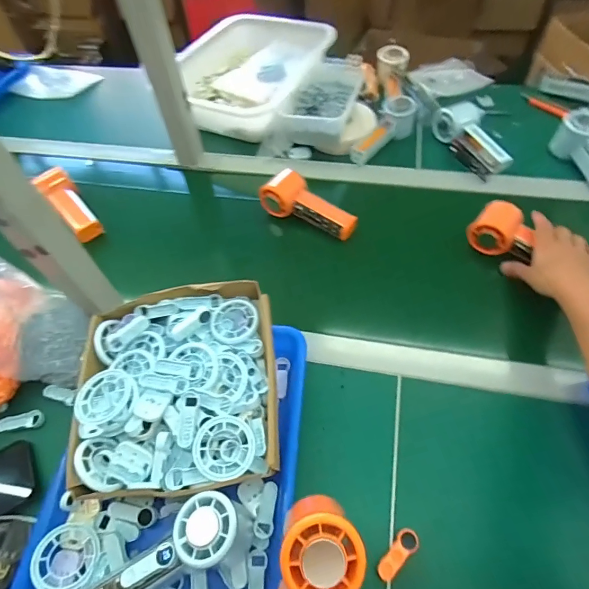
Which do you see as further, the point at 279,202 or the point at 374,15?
the point at 374,15

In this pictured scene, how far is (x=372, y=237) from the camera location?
0.843m

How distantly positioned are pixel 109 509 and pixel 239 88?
2.414 ft

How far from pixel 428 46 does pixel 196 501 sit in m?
2.368

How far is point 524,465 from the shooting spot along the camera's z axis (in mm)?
433

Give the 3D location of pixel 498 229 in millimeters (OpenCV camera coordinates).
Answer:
(286, -91, 547)

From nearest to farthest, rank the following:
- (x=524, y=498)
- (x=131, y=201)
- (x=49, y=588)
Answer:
(x=49, y=588) < (x=524, y=498) < (x=131, y=201)

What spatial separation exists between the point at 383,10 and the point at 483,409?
75.39 inches

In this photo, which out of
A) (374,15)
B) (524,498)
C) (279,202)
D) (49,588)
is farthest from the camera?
(374,15)

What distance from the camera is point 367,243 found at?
85.4 cm

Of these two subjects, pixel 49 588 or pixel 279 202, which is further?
pixel 279 202

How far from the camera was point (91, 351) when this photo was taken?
41.9cm

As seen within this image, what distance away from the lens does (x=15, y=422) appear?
464mm

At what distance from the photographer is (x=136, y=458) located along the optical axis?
37.6 cm

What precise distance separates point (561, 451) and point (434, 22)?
214.7 cm

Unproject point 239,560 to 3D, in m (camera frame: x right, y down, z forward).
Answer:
(-0.052, 0.254, 0.373)

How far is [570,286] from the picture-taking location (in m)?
0.450

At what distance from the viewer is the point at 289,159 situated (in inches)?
27.75

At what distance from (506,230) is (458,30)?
190.9 centimetres

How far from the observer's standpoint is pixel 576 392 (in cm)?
45.7

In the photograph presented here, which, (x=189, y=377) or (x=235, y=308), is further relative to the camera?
(x=235, y=308)

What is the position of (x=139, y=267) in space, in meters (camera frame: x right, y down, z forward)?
(-0.337, -0.059, 0.846)
